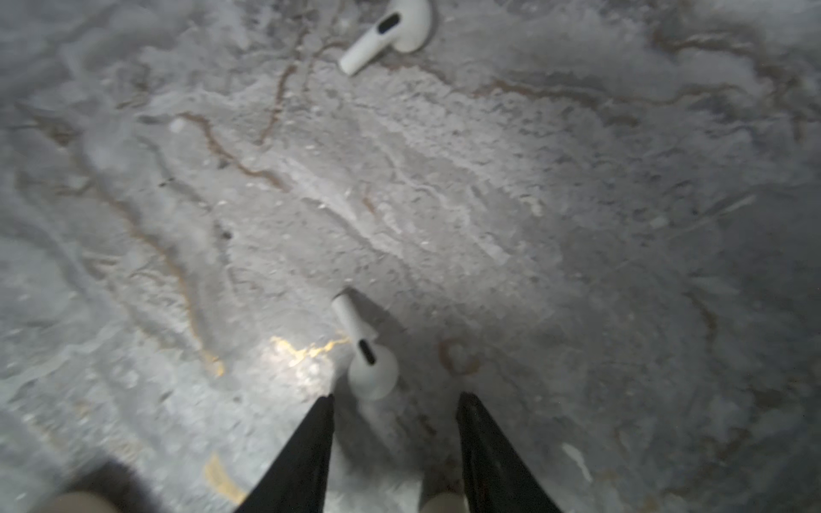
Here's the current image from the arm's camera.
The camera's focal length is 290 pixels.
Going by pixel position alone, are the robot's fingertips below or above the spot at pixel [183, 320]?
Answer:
below
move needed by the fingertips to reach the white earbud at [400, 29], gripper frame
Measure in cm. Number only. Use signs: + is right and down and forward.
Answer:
+0.3, -10.4, +4.4
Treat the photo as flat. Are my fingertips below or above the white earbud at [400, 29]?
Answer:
below
